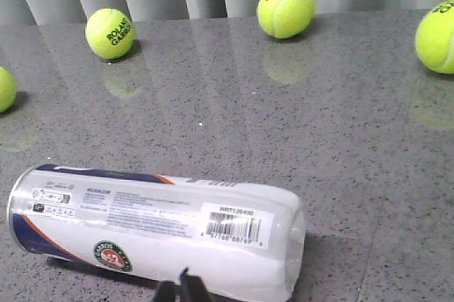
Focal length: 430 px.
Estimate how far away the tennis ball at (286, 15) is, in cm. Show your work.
Actual size ~ 6.4 cm
Edges: (257, 15), (313, 15)
Apparent size = 313 - 257 = 56 px
Depth = focal length * actual size / apparent size = 430 * 6.4 / 56 = 49.1 cm
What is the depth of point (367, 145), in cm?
35.4
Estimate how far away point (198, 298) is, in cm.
10.0
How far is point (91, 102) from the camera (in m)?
0.545
